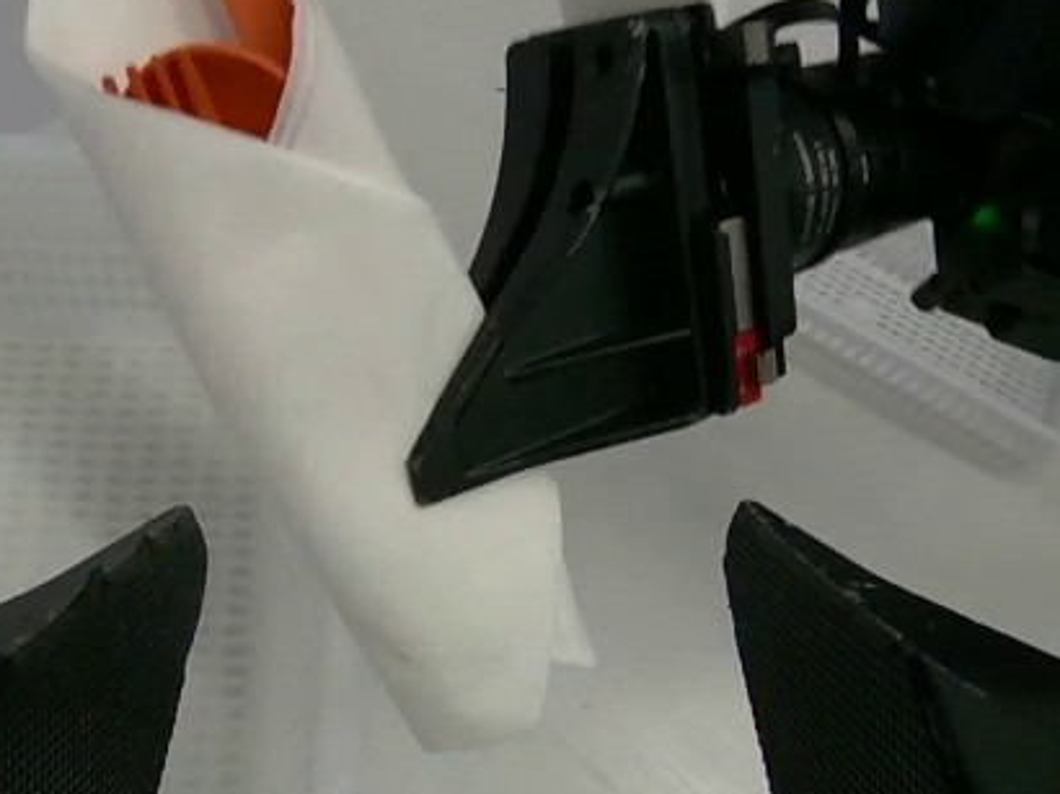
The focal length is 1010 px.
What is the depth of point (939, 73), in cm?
27.2
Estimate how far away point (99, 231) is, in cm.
49.6
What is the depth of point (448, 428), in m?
0.228
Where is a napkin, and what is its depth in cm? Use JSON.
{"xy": [321, 306], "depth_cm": 20.6}
